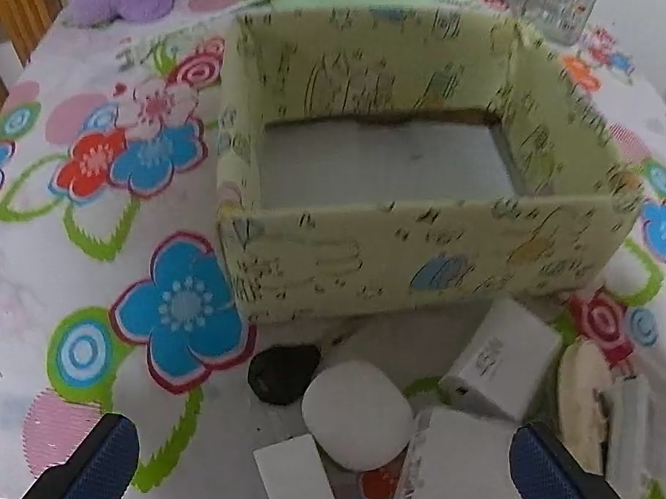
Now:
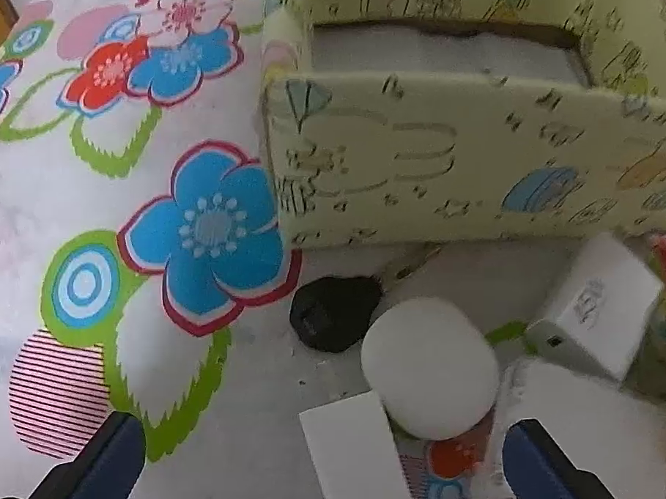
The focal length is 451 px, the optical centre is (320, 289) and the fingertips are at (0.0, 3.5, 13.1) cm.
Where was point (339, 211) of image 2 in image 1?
[281, 299]
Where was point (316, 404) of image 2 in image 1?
[266, 444]
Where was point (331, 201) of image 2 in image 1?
[273, 293]
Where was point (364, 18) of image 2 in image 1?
[308, 117]
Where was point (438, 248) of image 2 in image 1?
[366, 320]
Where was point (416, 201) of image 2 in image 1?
[339, 289]
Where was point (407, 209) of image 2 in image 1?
[334, 295]
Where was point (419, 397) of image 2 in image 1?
[348, 438]
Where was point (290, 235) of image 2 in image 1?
[246, 315]
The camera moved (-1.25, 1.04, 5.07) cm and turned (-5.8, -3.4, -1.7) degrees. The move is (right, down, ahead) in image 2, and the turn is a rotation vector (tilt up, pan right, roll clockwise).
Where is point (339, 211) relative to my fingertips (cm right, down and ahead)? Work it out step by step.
In image 1: (281, 299)
Lens distortion: small
With the camera's turn undone = (281, 299) rotated by (5.8, 3.4, 1.7) degrees = (308, 253)
Shift in y = 253 - 211 = 42 px
Pixels from centre = 253 - 289 = -36 px
Depth = (focal length * move down - pixels from centre * move ahead) / shift = (451 * 1.04 - (-36) * 5.07) / 42 = (469.04 - (-182.52)) / 42 = 651.56 / 42 = 15.5 cm
Right of the camera = (x - centre x) * depth / focal length = (339 - 320) * 15.5 / 451 = 0.7 cm
Down from the camera = (y - centre y) * depth / focal length = (211 - 289) * 15.5 / 451 = -2.7 cm
From the fingertips = (right, down, depth) - fingertips = (0.7, -2.7, 15.5) - (0.0, 3.5, 13.1) = (0.7, -6.2, 2.4) cm
Would closing now pinch that exact spot? no
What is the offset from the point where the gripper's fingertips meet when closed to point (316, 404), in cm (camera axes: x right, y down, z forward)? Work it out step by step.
In image 1: (266, 444)
Lens distortion: too large to triangulate
Depth: about 17.0 cm
Right of the camera = (x - centre x) * depth / focal length = (316 - 320) * 17.0 / 451 = -0.2 cm
Down from the camera = (y - centre y) * depth / focal length = (404 - 289) * 17.0 / 451 = 4.3 cm
From the fingertips = (right, down, depth) - fingertips = (-0.2, 4.3, 17.0) - (0.0, 3.5, 13.1) = (-0.2, 0.8, 3.9) cm
Would closing now pinch that exact spot? no
